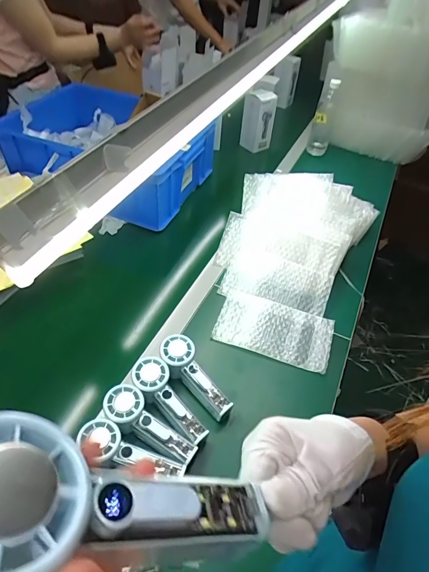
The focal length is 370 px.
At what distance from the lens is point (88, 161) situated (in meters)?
0.36

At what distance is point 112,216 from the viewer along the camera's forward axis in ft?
3.06

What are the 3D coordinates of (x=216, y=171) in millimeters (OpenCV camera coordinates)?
(8, -416, 1354)

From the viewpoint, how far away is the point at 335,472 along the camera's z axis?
0.704 ft

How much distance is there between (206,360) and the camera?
2.170ft

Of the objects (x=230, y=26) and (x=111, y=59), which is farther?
(x=230, y=26)

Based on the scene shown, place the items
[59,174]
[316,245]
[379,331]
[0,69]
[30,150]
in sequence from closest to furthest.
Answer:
1. [59,174]
2. [316,245]
3. [30,150]
4. [0,69]
5. [379,331]

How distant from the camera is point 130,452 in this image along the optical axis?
514mm

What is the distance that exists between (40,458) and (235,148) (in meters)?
1.23

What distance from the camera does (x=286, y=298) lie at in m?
0.77

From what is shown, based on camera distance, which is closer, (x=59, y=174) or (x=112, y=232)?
(x=59, y=174)

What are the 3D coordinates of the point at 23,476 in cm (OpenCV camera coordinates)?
(-6.5, 6.5, 12.7)

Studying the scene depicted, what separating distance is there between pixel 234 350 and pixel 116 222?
462 mm

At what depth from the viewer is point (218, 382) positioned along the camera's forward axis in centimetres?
64.7

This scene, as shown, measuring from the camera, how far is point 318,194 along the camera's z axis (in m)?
0.90

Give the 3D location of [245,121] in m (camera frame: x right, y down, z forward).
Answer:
(0.096, -0.518, 1.181)

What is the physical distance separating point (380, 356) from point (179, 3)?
1.75 metres

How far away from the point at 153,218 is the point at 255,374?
447mm

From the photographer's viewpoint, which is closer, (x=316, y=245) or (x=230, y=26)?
(x=316, y=245)

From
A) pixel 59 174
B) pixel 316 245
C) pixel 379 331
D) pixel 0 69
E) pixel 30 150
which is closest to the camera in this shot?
pixel 59 174

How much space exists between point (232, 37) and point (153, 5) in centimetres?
42.9

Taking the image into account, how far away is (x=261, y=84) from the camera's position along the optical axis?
1188 mm

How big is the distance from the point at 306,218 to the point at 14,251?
2.107 feet
